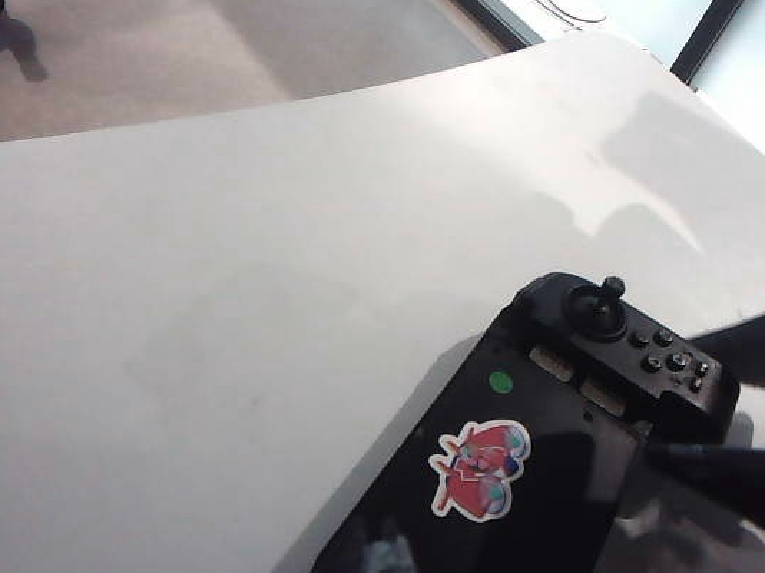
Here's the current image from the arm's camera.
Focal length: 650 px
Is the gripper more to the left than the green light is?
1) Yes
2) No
1) Yes
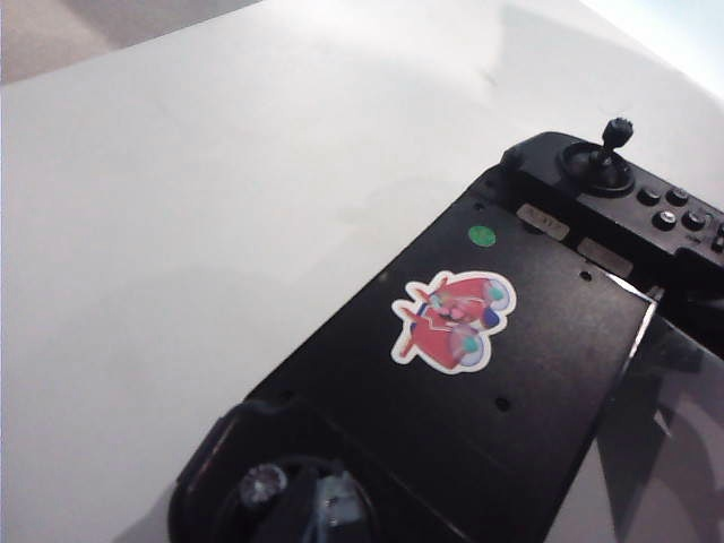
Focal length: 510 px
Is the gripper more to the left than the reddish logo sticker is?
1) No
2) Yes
2) Yes
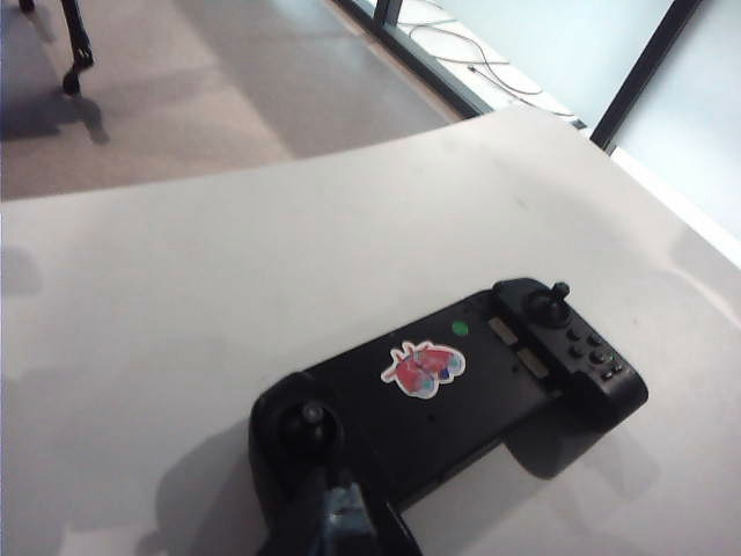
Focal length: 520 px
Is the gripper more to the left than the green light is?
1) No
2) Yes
2) Yes
